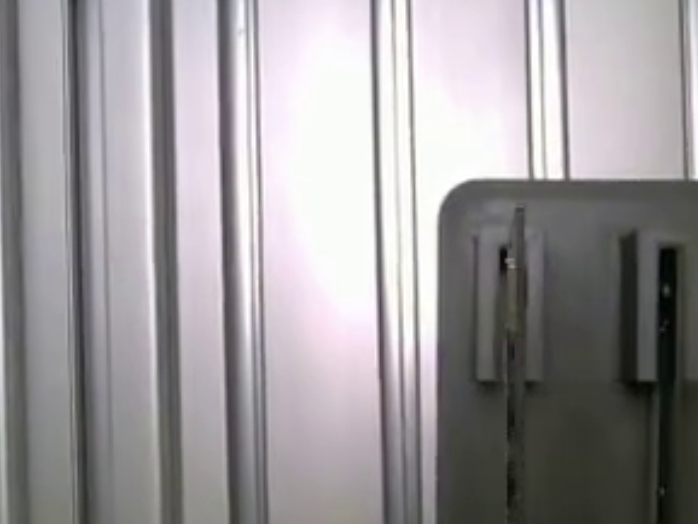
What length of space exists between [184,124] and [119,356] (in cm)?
6.2

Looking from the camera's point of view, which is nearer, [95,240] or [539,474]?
[539,474]

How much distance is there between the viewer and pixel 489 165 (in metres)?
0.244

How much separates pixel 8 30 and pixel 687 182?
179 millimetres

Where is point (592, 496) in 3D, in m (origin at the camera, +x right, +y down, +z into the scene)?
(0.060, 0.057, 0.225)

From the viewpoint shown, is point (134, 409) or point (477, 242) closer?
point (477, 242)

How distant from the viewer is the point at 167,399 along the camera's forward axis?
249mm

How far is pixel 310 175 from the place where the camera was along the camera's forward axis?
25.0 centimetres

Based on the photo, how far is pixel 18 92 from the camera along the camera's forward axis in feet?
0.859

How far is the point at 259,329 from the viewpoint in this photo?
9.78 inches

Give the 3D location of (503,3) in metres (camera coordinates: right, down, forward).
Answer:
(0.040, -0.066, 0.249)

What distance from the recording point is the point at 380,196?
24.8cm

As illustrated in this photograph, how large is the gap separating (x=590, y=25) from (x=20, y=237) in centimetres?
15.7

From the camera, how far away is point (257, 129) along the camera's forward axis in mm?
254

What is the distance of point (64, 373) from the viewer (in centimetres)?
25.1

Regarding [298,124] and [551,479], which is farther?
[298,124]

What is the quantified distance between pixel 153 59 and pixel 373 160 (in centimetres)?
6.3
